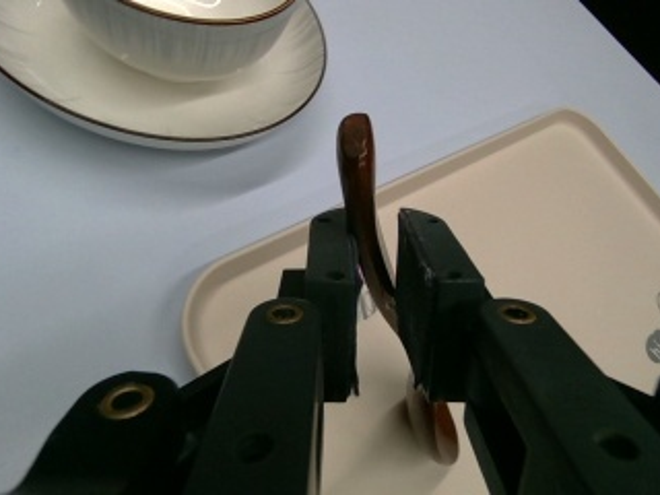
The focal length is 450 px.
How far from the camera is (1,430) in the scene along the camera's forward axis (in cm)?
16.1

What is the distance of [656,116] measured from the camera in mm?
456

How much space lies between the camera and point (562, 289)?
0.943 feet

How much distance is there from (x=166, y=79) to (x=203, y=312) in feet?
0.382

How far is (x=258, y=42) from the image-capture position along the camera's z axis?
8.25 inches

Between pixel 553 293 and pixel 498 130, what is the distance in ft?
0.440

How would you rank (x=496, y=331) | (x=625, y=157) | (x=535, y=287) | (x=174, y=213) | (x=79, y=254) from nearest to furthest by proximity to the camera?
(x=496, y=331), (x=79, y=254), (x=174, y=213), (x=535, y=287), (x=625, y=157)

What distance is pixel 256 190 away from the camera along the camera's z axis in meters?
0.241

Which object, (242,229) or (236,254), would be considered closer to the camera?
(236,254)

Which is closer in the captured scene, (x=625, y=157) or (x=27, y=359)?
(x=27, y=359)

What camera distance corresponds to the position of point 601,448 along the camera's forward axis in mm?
49

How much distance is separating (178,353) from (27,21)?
0.186 metres

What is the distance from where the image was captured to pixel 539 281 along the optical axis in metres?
0.283

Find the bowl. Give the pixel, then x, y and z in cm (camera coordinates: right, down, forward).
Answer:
(180,36), at (-6.2, -8.8, 18.6)

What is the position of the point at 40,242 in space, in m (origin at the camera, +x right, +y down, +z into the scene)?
(-0.124, -0.002, 0.193)

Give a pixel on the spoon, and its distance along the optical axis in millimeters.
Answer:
(361, 196), 96 millimeters

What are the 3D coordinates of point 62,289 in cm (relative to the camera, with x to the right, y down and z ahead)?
(-11.1, 1.8, 18.8)

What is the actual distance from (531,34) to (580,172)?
171mm

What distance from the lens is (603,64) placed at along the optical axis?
46.6cm
